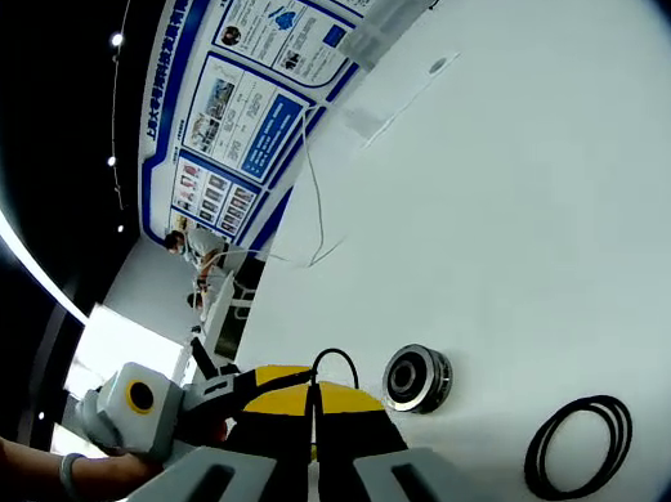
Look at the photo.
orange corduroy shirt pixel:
No orange corduroy shirt visible.
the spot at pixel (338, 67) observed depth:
1.80 m.
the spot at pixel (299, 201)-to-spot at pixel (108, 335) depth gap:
2.40 m.
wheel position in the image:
(419, 376)
